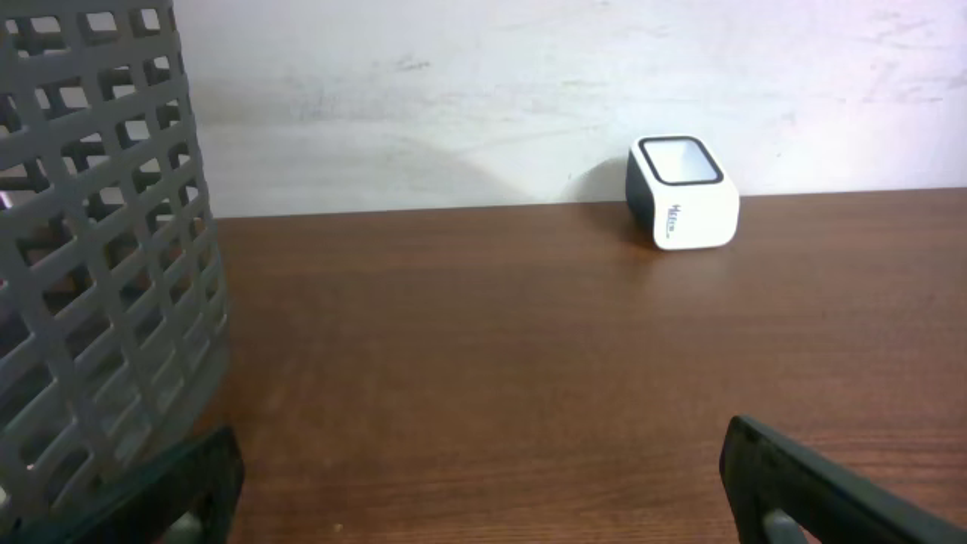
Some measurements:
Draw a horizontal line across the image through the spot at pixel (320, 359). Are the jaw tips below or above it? below
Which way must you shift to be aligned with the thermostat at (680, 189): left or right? right
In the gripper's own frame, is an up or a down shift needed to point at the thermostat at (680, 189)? down
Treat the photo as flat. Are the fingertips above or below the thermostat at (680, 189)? below
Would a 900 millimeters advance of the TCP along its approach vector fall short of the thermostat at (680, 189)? no
